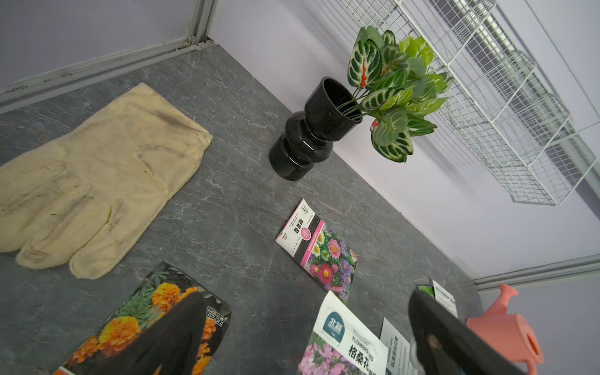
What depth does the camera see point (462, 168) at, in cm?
57.3cm
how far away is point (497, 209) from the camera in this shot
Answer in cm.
61.1cm
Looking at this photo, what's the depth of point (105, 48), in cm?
35.9cm
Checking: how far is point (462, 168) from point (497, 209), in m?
0.176m
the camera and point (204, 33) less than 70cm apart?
yes
